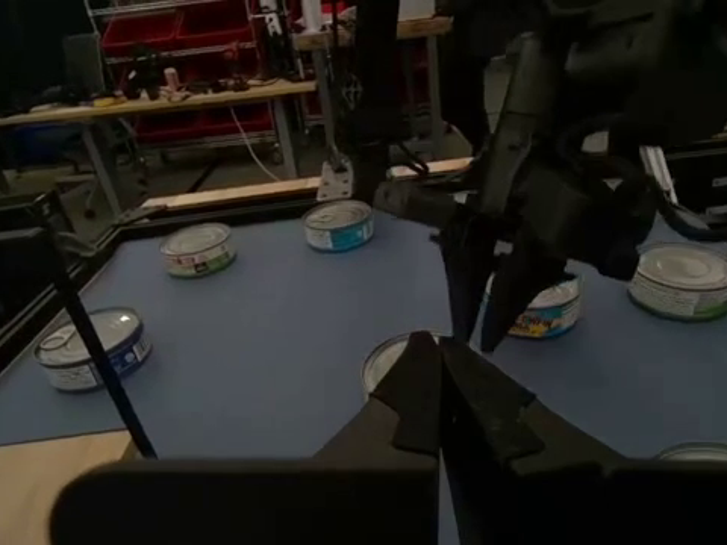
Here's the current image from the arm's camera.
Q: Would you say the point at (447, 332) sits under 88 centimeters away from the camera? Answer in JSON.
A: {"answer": true}
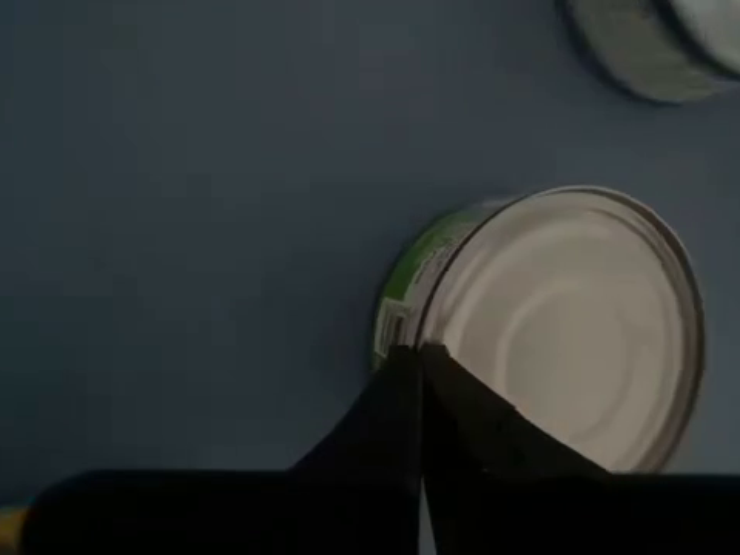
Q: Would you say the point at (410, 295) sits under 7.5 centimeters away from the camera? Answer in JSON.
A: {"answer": false}
